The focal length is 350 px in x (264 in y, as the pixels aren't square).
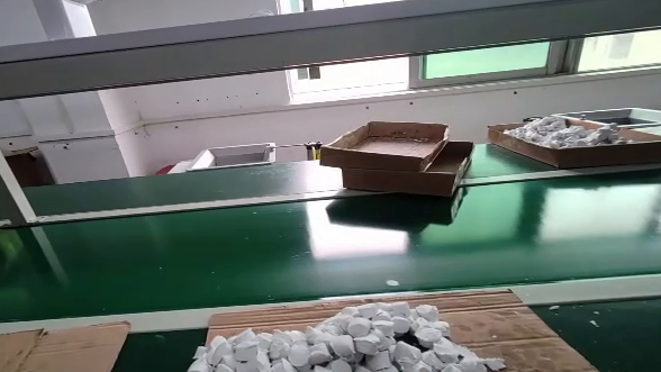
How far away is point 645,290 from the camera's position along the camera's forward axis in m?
0.530

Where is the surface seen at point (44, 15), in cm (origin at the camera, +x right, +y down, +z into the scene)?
(-28.6, -22.8, 29.7)

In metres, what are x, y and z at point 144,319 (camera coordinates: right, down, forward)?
(-0.247, 0.235, 0.441)

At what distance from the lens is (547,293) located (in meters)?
0.508

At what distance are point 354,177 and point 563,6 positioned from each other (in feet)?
1.896

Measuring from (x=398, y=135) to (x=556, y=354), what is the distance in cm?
87.2

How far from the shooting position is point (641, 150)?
993 millimetres

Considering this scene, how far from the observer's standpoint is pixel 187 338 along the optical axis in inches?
16.52

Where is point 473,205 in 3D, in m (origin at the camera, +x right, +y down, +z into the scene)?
(0.969, 0.176, 2.727)

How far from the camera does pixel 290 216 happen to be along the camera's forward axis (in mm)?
2539

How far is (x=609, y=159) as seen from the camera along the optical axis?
3.217 ft

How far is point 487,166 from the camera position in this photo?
115.9cm

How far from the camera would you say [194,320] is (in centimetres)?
44.4

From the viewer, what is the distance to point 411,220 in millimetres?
914
